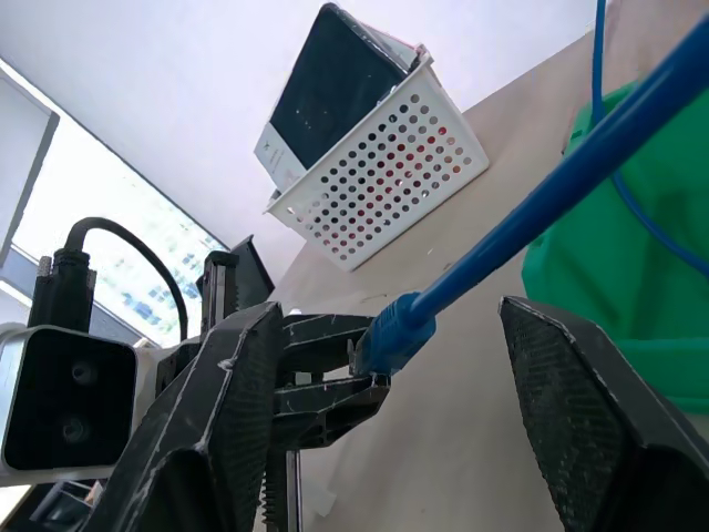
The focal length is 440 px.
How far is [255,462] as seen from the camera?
0.07 m

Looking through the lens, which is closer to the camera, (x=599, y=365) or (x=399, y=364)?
(x=599, y=365)

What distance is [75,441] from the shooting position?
5.55 inches

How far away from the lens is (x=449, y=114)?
1.406 ft

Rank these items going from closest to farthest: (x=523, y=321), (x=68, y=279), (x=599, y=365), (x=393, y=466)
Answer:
(x=599, y=365) → (x=523, y=321) → (x=68, y=279) → (x=393, y=466)

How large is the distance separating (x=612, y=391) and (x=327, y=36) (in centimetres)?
50.5

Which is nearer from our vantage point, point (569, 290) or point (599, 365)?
point (599, 365)

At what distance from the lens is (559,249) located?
18.7cm

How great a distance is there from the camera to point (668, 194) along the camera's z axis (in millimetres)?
235

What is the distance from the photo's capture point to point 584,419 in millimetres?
66

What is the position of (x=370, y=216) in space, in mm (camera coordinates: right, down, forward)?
(26, -58, 504)

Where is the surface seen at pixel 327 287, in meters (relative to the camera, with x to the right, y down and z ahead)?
(-0.027, 0.027, 0.568)

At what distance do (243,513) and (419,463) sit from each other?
20.2cm

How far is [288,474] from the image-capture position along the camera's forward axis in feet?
0.50

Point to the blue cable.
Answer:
[531, 211]

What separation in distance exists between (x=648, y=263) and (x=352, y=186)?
32.0cm

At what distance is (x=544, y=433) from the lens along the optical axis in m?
0.08

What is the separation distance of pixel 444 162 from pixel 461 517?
1.113 ft
